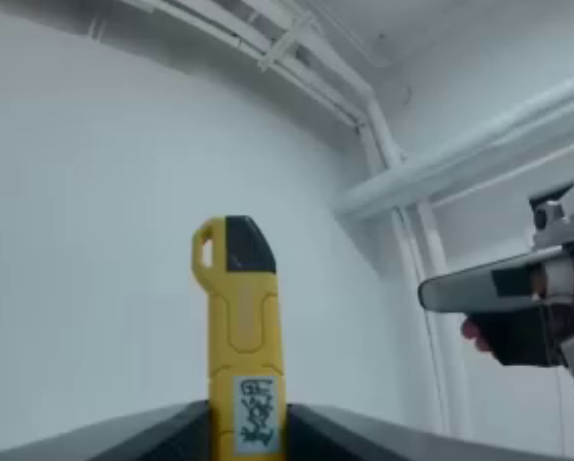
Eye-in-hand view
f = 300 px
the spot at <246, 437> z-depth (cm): 9.7
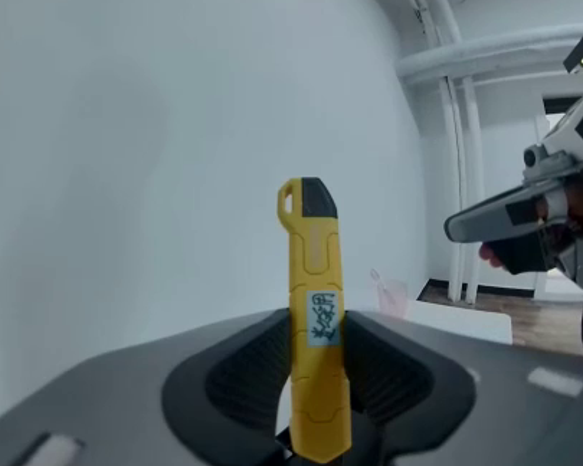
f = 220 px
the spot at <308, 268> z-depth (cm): 12.1
